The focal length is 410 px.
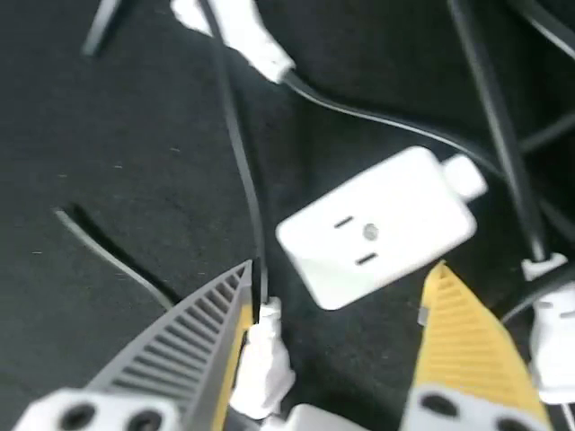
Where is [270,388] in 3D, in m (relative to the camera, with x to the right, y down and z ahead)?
(-0.002, 0.063, 0.146)

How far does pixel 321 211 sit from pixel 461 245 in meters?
0.04

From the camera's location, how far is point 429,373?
80 millimetres

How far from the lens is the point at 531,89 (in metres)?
0.12

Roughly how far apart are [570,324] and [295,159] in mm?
94

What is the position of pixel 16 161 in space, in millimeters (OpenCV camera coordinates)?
(-131, -25, 206)

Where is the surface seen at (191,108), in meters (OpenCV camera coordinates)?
(-0.034, -0.040, 0.161)

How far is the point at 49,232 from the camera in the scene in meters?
0.20

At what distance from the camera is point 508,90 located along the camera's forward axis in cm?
11.8

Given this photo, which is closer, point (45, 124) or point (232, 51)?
point (232, 51)

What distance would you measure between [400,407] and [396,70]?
11.2cm

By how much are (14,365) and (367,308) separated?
0.20 meters

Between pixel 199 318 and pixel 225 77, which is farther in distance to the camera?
pixel 225 77

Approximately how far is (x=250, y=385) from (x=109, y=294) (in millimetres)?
84

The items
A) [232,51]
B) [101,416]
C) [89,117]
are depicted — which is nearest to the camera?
[101,416]

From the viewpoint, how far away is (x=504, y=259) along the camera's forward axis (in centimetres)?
12.3

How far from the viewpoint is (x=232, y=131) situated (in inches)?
6.01

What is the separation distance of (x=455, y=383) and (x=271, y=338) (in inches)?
3.13

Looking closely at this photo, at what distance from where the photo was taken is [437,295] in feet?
0.34

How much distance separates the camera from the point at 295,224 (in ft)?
0.44

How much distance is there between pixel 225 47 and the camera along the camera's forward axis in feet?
0.50

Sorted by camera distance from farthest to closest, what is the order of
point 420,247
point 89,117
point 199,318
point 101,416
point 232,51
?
point 89,117 > point 232,51 > point 420,247 > point 199,318 > point 101,416

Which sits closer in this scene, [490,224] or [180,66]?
[490,224]
